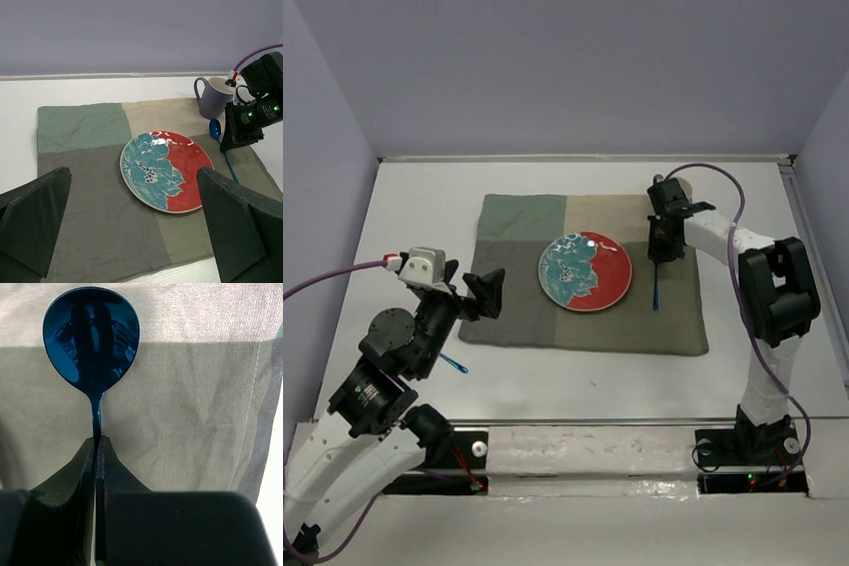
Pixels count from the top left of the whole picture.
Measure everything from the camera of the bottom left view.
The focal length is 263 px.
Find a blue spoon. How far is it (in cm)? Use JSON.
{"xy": [91, 338], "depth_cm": 11.2}
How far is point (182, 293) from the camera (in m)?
0.122
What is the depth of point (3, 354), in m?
0.137
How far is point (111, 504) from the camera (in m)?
0.033
